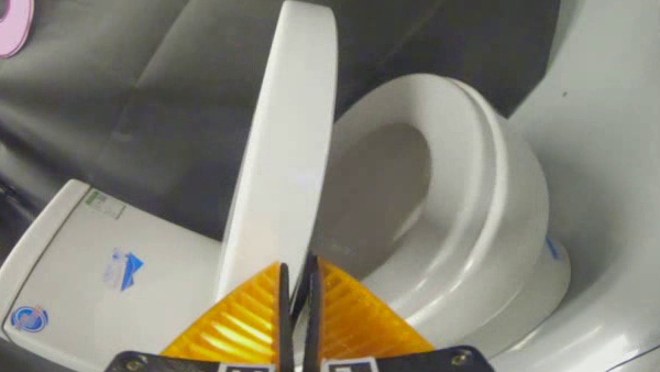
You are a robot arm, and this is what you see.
[request] For this image, is the spot at pixel <373, 342> less than 4 centimetres away from the camera? Answer yes or no.
[reply] no
[request] what depth is the spot at pixel <536, 2> at
Roughly is fine.
[reply] The camera is 58 centimetres from the spot at pixel <536, 2>.
[request] What's the depth of the tank at <85, 269> in this frame? Roughly is fine.
[reply] Looks like 40 centimetres.
[request] Looking at this photo, what's the depth of the spot at pixel <604, 143>? Roughly is fine.
[reply] 51 centimetres, roughly.
[request] How far is the spot at pixel <573, 152> from me, looking through this camera? Roughly is fine.
[reply] I'd estimate 56 centimetres.
[request] Quick one: how much further out is the spot at pixel <150, 28> than the spot at pixel <114, 238>? Roughly is fine.
[reply] 7 centimetres behind.
[request] What's the range from the camera to the spot at pixel <400, 1>? Roughly is fine.
[reply] Close to 55 centimetres.
